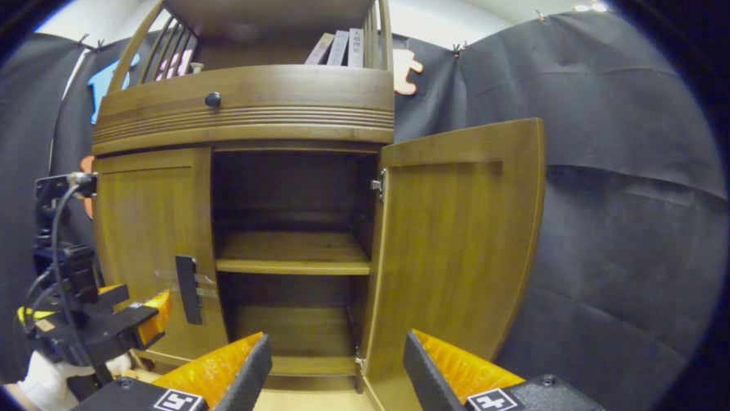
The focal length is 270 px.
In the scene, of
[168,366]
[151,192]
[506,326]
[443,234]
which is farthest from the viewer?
[168,366]

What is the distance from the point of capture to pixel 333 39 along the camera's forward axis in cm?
59.3

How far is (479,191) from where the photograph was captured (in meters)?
0.213

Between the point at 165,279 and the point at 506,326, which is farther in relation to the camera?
the point at 165,279

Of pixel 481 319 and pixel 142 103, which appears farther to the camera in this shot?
pixel 142 103

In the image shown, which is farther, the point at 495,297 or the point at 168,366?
the point at 168,366

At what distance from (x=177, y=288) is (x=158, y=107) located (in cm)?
36.6

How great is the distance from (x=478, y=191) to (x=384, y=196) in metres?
0.209

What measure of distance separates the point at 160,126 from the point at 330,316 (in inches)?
27.56

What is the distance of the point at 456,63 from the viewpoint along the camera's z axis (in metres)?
1.139

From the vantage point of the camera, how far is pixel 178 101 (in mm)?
323

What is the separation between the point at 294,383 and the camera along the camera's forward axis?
48.5cm

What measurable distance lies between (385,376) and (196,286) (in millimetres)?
372

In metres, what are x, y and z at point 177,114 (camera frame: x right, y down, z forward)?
(-0.294, -0.181, 0.324)

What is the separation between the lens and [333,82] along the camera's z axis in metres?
0.381

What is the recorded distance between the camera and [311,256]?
470mm

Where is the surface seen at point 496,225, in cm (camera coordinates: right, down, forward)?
(10.6, 1.5, 19.2)

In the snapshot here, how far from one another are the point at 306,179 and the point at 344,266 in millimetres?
371

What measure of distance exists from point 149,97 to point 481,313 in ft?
1.919

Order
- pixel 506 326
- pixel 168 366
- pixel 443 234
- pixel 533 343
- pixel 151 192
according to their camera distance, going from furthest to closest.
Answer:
pixel 533 343 > pixel 168 366 > pixel 151 192 > pixel 443 234 > pixel 506 326

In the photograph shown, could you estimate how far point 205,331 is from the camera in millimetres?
375

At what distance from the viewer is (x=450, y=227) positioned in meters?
0.257

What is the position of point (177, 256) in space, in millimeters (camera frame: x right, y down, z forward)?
(-284, 82, 320)
